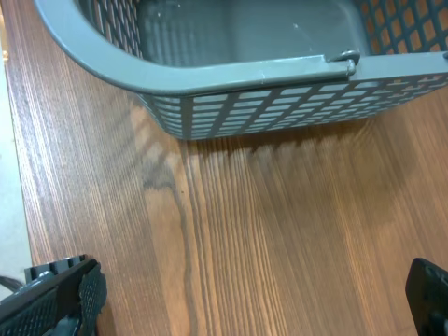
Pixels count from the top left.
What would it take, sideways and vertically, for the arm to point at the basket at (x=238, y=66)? left 10 mm / up 48 mm
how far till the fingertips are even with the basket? 110 mm
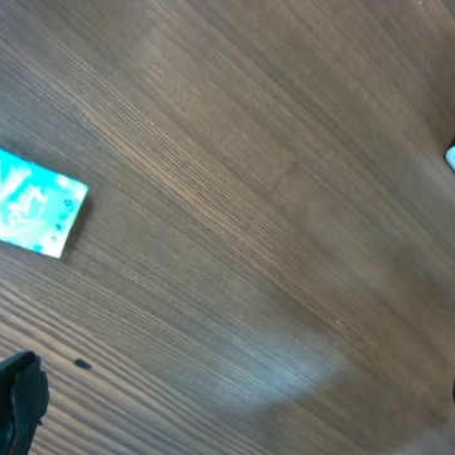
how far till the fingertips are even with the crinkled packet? 161 mm
